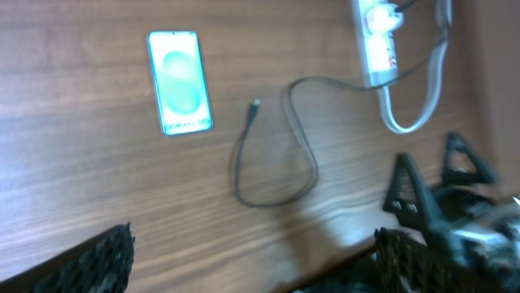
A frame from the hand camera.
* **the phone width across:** 71 millimeters
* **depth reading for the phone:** 387 millimeters
